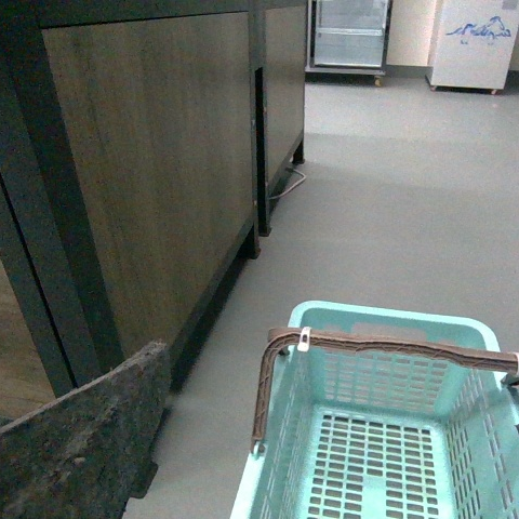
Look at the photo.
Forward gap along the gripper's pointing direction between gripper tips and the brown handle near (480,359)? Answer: 221 mm from the fingertips.
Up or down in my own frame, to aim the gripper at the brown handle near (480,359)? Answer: The gripper should go down.
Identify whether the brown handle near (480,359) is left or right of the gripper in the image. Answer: The brown handle near (480,359)? right.
